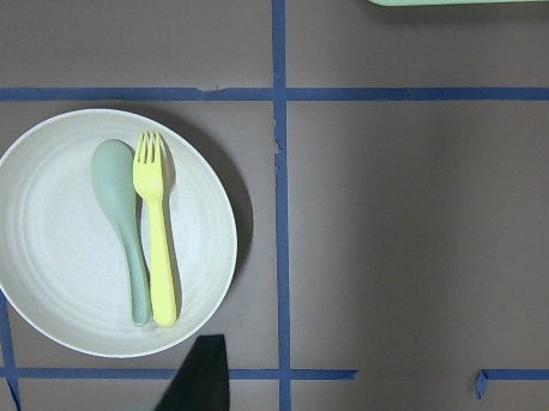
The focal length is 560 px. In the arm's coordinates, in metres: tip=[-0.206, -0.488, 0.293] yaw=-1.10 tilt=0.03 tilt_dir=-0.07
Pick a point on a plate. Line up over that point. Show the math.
Plate: pixel (52, 245)
Going straight down, the gripper lands at: (371, 192)
Gap right in the image ≈ -0.261 m
Gap up in the image ≈ -0.039 m
Image right, in the arm's axes = (cos(yaw), sin(yaw)) = (cos(-1.10), sin(-1.10)) = (0.454, -0.891)
Image up, in the arm's axes = (-sin(yaw), cos(yaw)) = (0.891, 0.454)
Move = gap right × image right + gap up × image up = -0.261 × (0.454, -0.891) + (-0.039) × (0.891, 0.454) = (-0.153, 0.215) m
New position = tip + move = (-0.206, -0.488) + (-0.153, 0.215) = (-0.359, -0.273) m
Distance to move = √((-0.153)² + 0.215²) = 0.264 m
Already lined up (within 0.02 m)? 0.264 ≥ 0.02, so no
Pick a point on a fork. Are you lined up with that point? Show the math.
Fork: pixel (150, 151)
Going straight down, the gripper lands at: (371, 192)
Gap right in the image ≈ -0.167 m
Gap up in the image ≈ 0.037 m
Image right, in the arm's axes = (cos(yaw), sin(yaw)) = (cos(-1.10), sin(-1.10)) = (0.454, -0.891)
Image up, in the arm's axes = (-sin(yaw), cos(yaw)) = (0.891, 0.454)
Move = gap right × image right + gap up × image up = -0.167 × (0.454, -0.891) + 0.037 × (0.891, 0.454) = (-0.043, 0.166) m
New position = tip + move = (-0.206, -0.488) + (-0.043, 0.166) = (-0.249, -0.322) m
Distance to move = √((-0.043)² + 0.166²) = 0.171 m
Lined up (within 0.02 m)? 0.171 ≥ 0.02, so no
